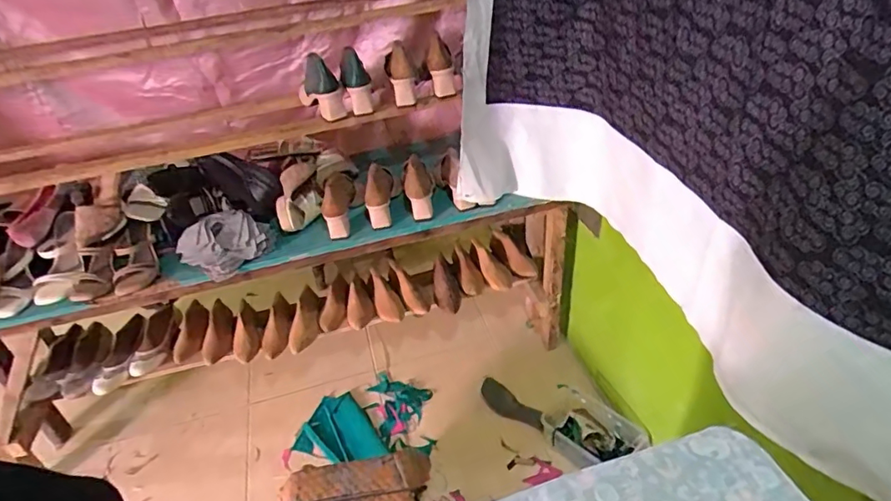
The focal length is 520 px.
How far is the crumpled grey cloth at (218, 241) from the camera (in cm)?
123.3
